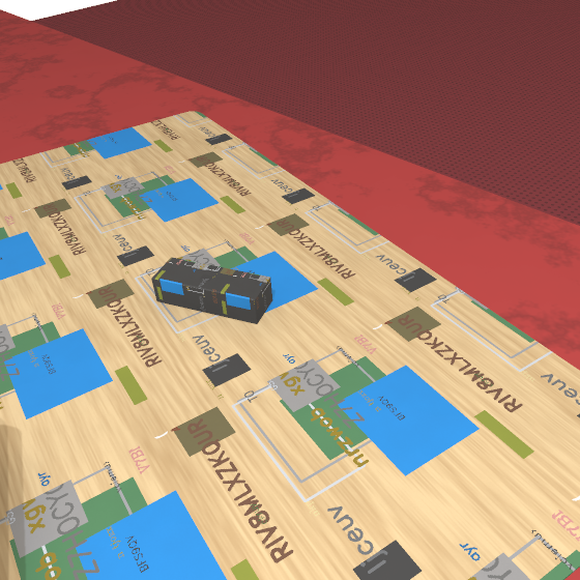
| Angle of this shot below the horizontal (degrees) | 38° |
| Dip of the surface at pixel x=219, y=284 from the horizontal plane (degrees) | 0° |
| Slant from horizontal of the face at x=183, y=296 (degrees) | 90° |
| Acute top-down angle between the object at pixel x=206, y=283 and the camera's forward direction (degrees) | 66° |
